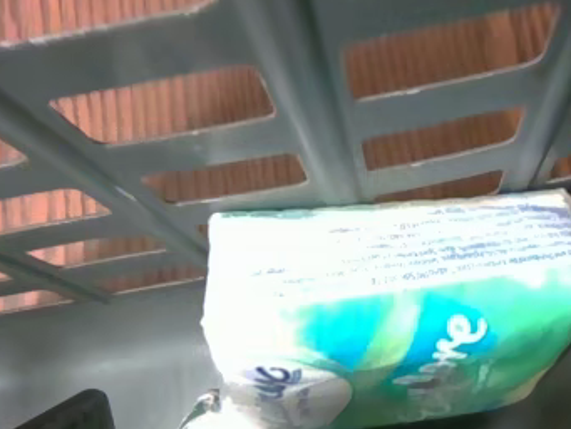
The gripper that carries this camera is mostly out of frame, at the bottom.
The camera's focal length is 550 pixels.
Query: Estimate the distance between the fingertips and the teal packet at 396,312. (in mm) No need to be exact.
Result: 21
